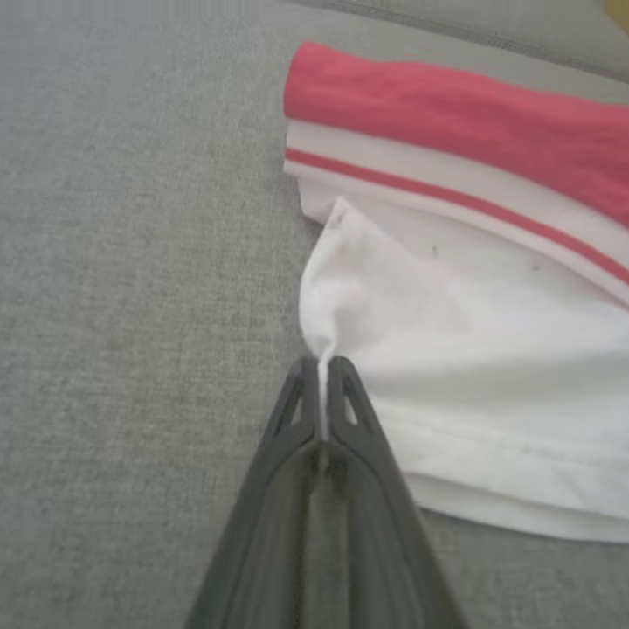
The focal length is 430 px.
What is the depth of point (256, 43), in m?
0.215
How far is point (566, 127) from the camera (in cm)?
12.1
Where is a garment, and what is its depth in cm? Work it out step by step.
Location: (563, 343)
Endpoints: (521, 529), (605, 105)
Size in the image = √((605 − 521)² + (529 − 105)²) = 432 px
True size ≈ 12.5 cm
Distance = focal length × true size ÷ size in the image = 430 × 12.5 ÷ 432 = 12.4 cm
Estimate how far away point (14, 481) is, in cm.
9.0
